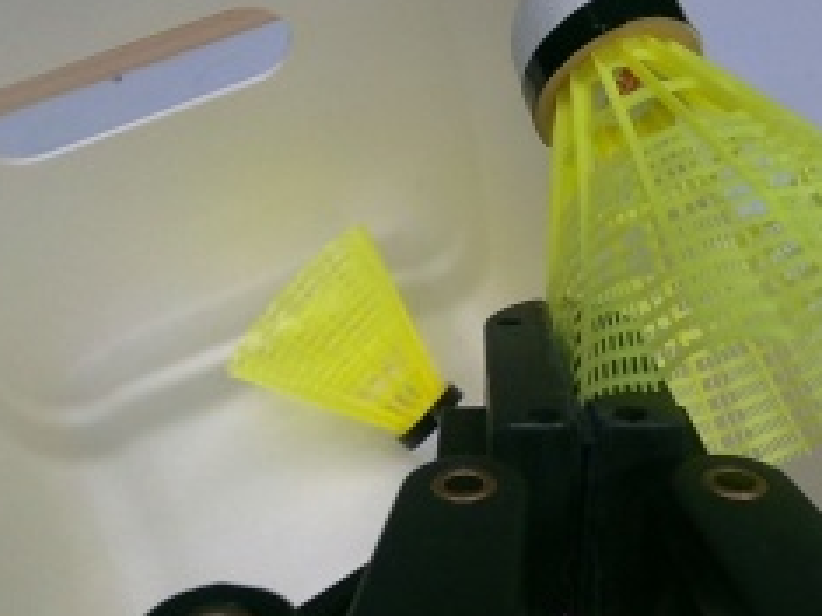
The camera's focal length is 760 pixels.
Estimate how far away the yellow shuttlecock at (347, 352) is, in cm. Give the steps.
Physical size ≈ 6.4 cm
Edge pixels: (284, 289), (427, 433)
Size in pixels = √((427 - 284)² + (433 - 289)²) = 203 px
Depth = focal length · physical size / size in pixels = 760 · 6.4 / 203 = 24.0 cm
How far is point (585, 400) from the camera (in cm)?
9.5
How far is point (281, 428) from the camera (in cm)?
26.9
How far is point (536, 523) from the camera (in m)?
0.088
